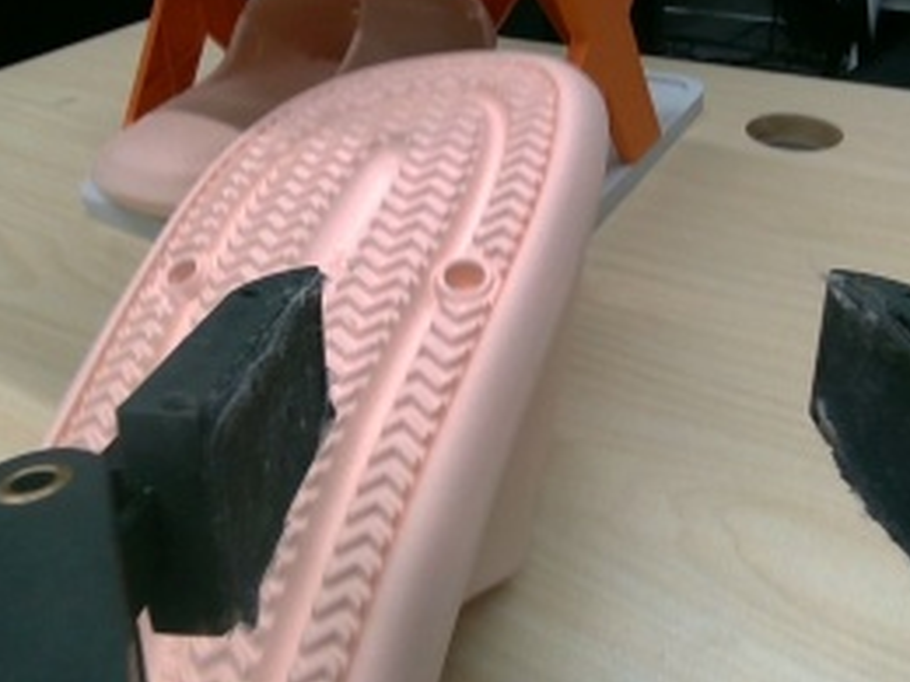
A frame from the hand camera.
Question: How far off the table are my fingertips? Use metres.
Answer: The drop is 0.108m.

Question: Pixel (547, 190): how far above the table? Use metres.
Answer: Its height is 0.096m.

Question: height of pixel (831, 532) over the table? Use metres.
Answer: It's 0.000m up.

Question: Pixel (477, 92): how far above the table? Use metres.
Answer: Its height is 0.104m.

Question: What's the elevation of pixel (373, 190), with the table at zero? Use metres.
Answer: Its height is 0.093m.

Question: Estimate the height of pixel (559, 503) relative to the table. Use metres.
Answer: Its height is 0.000m.

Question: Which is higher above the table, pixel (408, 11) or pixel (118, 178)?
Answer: It's pixel (408, 11).

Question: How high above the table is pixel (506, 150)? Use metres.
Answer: Its height is 0.099m.

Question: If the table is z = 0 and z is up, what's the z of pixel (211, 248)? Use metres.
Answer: Its height is 0.082m.

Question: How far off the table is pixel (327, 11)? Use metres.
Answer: Its height is 0.069m.

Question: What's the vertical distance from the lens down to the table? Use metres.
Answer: It's 0.177m up.

